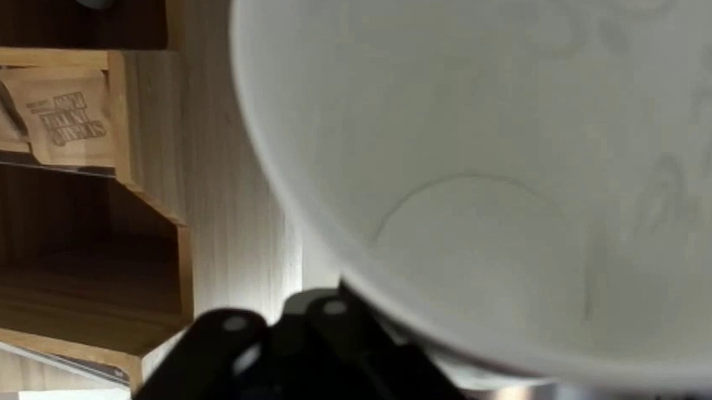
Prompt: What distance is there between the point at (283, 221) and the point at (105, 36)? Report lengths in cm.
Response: 19.4

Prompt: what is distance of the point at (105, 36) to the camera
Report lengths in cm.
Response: 46.0

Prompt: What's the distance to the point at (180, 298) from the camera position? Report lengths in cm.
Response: 33.3

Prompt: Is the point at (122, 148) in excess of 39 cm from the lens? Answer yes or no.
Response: no

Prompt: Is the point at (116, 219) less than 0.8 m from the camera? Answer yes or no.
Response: yes

